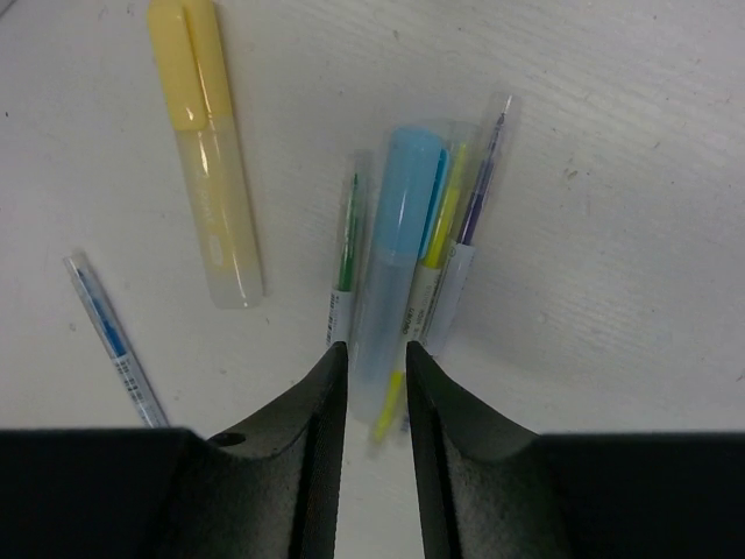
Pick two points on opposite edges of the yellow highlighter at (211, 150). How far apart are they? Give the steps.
Real size: about 2.4 cm
Endpoints: (179, 157), (240, 145)
Apparent size = sqrt((240 - 179)^2 + (157 - 145)^2) = 62 px
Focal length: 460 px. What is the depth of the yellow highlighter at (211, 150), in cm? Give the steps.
Depth = focal length * real size / apparent size = 460 * 2.4 / 62 = 17.8 cm
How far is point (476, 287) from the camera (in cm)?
18.0
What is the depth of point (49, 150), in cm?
19.9
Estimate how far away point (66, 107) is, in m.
0.190
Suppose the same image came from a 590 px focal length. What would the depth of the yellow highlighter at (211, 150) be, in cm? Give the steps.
Depth = focal length * real size / apparent size = 590 * 2.4 / 62 = 22.8 cm
